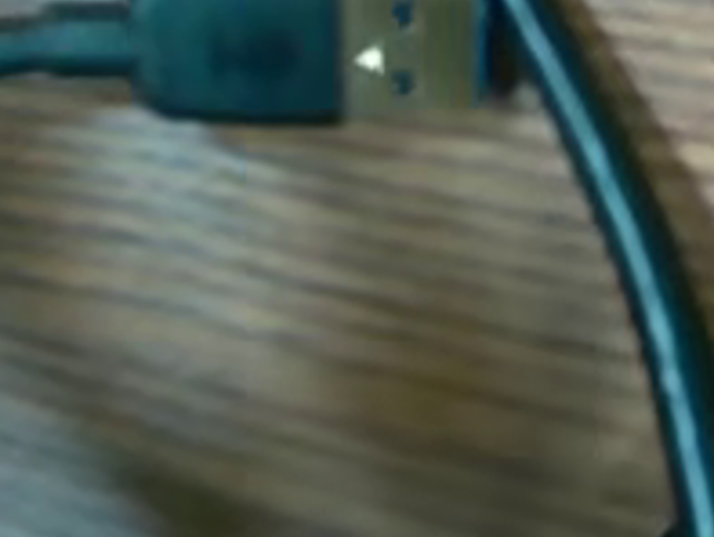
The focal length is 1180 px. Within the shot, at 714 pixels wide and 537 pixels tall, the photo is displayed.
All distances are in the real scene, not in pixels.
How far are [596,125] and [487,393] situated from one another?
2.6 centimetres

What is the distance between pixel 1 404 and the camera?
123mm

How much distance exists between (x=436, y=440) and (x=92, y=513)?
1.46 inches

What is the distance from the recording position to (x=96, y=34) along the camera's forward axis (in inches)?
4.58

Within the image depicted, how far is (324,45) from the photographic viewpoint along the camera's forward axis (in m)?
0.106

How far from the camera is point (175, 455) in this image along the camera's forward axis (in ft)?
0.383

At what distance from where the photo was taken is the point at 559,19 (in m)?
0.104

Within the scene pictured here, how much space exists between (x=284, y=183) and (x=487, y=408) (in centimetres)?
2.9

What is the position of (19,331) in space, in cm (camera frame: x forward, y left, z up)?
(12.3, 3.6, -0.7)

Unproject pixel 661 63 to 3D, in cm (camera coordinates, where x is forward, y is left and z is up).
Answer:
(10.5, -2.6, 1.8)

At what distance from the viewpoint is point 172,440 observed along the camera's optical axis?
4.60 inches

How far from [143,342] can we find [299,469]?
2.1 cm

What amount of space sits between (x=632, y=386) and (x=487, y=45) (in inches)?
1.28

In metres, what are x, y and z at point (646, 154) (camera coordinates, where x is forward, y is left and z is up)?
(0.105, -0.025, 0.010)

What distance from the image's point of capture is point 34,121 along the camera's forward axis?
0.123 m

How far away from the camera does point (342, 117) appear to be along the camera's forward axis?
0.109 metres

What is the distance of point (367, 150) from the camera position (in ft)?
0.368
